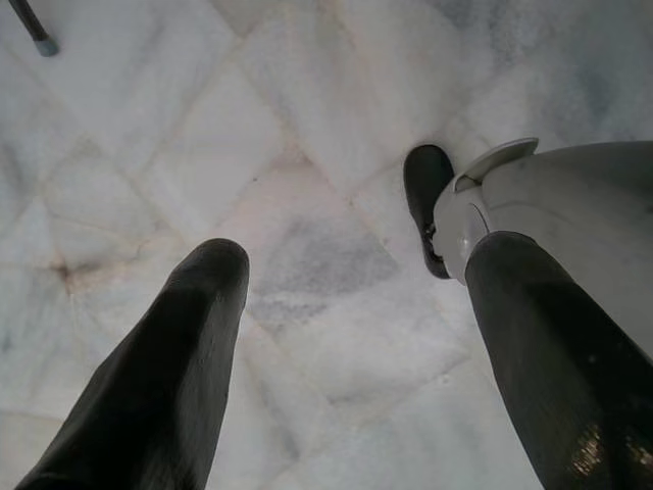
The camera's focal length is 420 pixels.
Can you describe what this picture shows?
Two dark gripper fingers point over a pale marble floor with irregular stone pieces, with a rounded grey object and a small black rounded item at the right and the tip of a dark rod at the top left.

Pixel (516, 298) or pixel (334, 237), which one's closer?
Pixel (516, 298)

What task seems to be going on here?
Unclear; the gripper is open and holding nothing visible

Length of the straight line joining the marble floor at (305, 121) and pixel (136, 83)?
Approximately 25.1 centimeters

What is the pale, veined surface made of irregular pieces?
A marble floor

